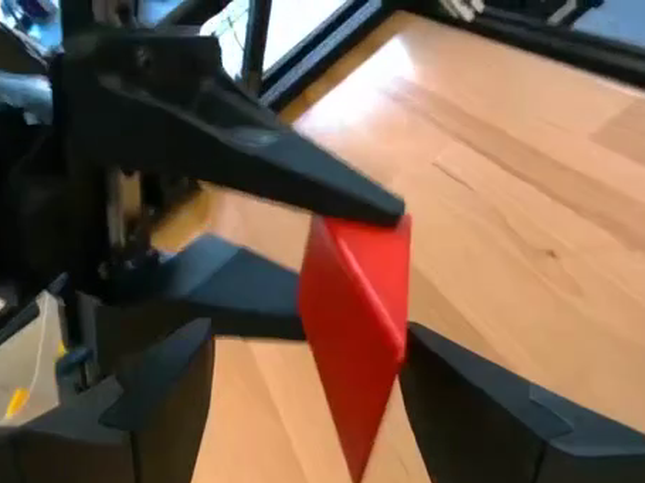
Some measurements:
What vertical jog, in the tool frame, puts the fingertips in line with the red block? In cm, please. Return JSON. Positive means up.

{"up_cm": 1.5}

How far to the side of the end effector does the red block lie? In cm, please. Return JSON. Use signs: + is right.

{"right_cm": 0.9}

